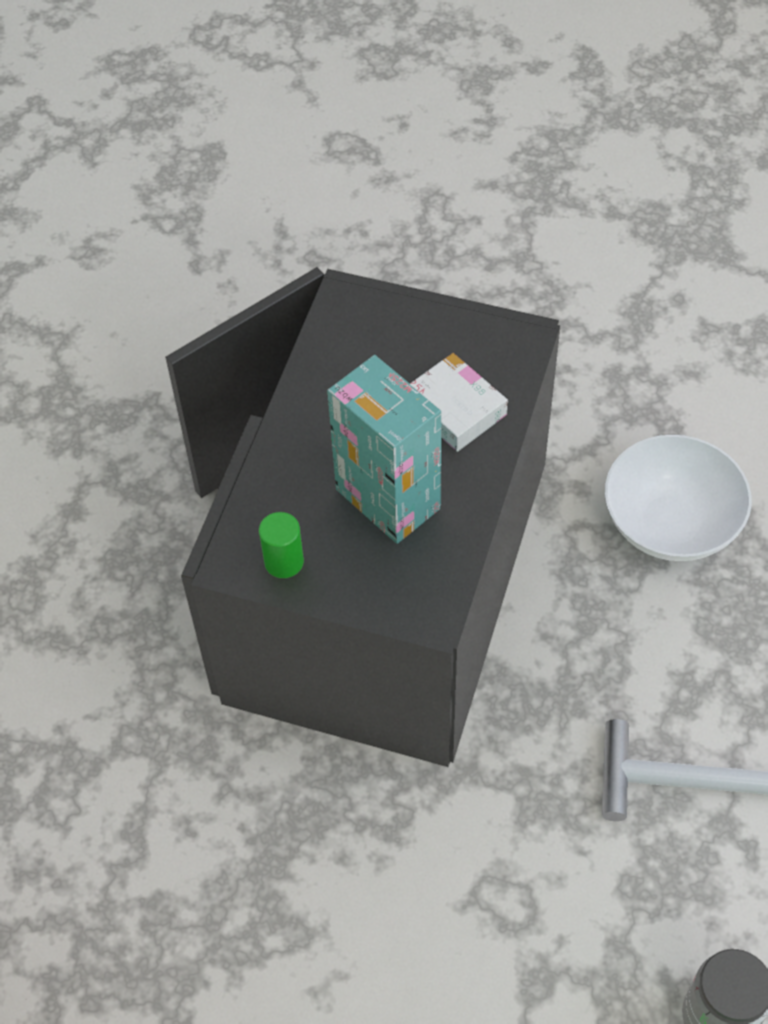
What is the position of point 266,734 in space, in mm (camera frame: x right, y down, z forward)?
(-133, 252, 1806)

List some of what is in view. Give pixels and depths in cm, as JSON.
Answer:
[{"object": "box", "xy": [386, 448], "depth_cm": 148.7}, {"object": "hammer", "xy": [662, 774], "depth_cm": 174.4}]

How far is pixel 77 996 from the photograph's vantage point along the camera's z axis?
5.421 feet

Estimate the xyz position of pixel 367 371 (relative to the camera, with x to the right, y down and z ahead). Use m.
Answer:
(-0.016, -0.134, 1.520)

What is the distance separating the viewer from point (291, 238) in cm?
220.7

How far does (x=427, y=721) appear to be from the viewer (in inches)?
66.74

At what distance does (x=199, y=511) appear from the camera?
6.462 ft

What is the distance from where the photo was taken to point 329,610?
157.7cm

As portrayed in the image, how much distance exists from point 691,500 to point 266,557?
0.625 meters

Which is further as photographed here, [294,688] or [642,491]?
[642,491]

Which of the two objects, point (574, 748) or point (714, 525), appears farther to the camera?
point (714, 525)

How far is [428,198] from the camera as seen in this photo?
2242 millimetres

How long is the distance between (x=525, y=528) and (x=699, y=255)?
0.505 meters

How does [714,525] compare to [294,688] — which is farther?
[714,525]

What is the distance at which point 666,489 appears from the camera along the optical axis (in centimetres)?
196.4

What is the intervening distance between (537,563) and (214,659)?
1.395ft

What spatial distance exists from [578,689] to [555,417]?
383mm

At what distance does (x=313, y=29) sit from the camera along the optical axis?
243.4 centimetres
